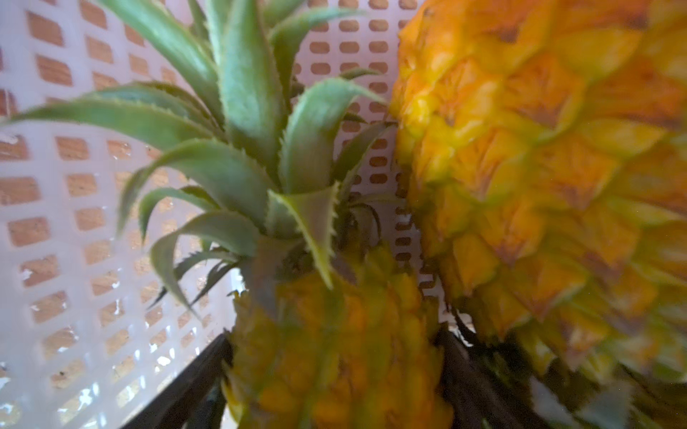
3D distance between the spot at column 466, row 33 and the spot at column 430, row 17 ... 1.3 centimeters
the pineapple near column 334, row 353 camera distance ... 6.8 centimeters
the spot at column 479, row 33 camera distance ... 6.0 centimeters
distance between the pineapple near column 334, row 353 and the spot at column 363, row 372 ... 0.9 centimeters
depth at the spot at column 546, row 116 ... 5.4 centimeters
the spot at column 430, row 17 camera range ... 6.9 centimeters
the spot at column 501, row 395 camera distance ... 6.5 centimeters
